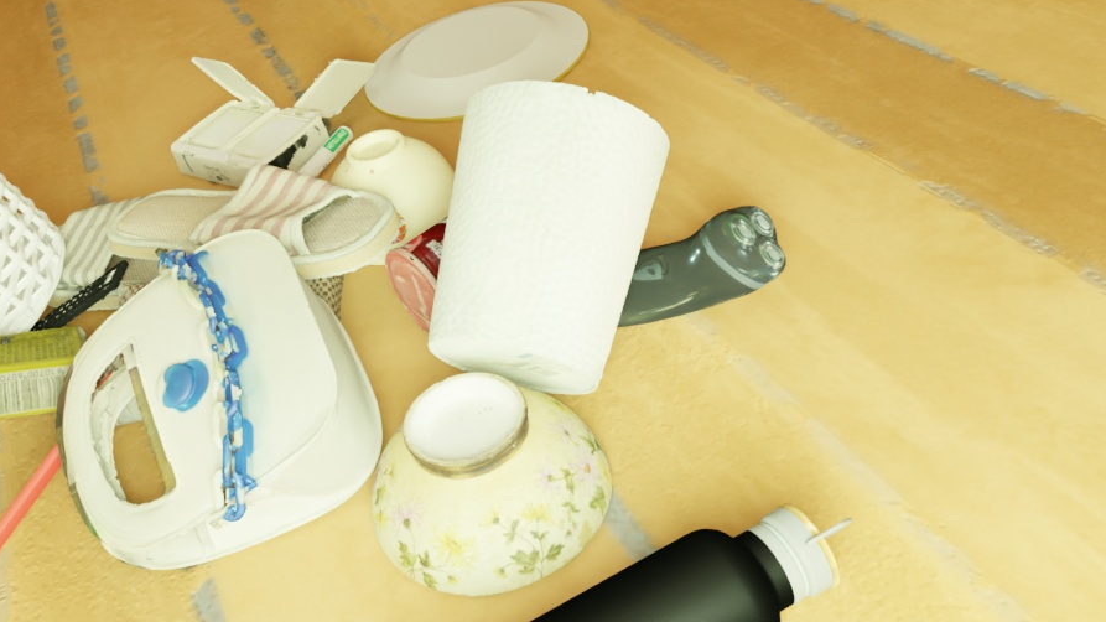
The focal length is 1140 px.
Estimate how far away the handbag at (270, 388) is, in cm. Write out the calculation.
Edges: (67, 482), (351, 340)
True span ≈ 20.0 cm
Span in pixels = √((351 - 67)² + (482 - 340)²) = 318 px
Distance from the camera = focal length × true span / span in pixels = 1140 × 20.0 / 318 = 71.7 cm
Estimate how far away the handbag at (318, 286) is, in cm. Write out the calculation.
Edges: (123, 409), (342, 288)
True span ≈ 18.3 cm
Span in pixels = √((342 - 123)² + (409 - 288)²) = 250 px
Distance from the camera = focal length × true span / span in pixels = 1140 × 18.3 / 250 = 83.4 cm
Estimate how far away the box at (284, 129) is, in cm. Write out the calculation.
Edges: (192, 62), (373, 65)
True span ≈ 17.4 cm
Span in pixels = √((373 - 192)² + (65 - 62)²) = 181 px
Distance from the camera = focal length × true span / span in pixels = 1140 × 17.4 / 181 = 109.6 cm
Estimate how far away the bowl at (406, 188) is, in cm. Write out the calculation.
Edges: (356, 137), (441, 223)
True span ≈ 9.7 cm
Span in pixels = √((441 - 356)² + (223 - 137)²) = 121 px
Distance from the camera = focal length × true span / span in pixels = 1140 × 9.7 / 121 = 91.4 cm
